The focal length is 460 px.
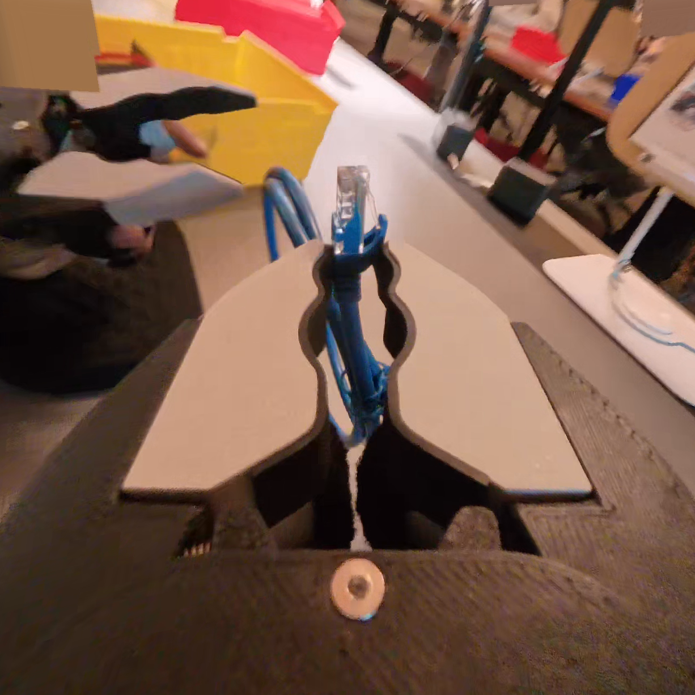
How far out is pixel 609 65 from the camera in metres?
1.67

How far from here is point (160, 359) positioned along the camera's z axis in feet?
0.29

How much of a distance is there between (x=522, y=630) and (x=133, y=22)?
2.006 feet

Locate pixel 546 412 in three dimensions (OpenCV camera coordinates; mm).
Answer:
(33, 10, 77)

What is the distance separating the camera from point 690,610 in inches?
2.23

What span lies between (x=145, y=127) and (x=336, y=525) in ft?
0.80

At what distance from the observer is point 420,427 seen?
0.247 ft

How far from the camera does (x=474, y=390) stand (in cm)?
8.1

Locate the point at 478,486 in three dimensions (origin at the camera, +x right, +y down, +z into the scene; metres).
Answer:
(0.019, 0.019, 0.068)

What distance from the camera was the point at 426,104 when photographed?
271.0cm

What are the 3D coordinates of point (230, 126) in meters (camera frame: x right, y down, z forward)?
(-0.110, -0.209, 0.404)

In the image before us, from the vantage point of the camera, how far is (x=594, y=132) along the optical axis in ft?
5.32

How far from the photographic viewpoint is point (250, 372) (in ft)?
0.28

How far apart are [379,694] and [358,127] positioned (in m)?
0.77

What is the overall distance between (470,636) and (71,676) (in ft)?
0.13

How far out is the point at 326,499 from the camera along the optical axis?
0.928ft

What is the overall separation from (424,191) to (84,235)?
19.48 inches

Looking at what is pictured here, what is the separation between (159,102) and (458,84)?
0.79 m
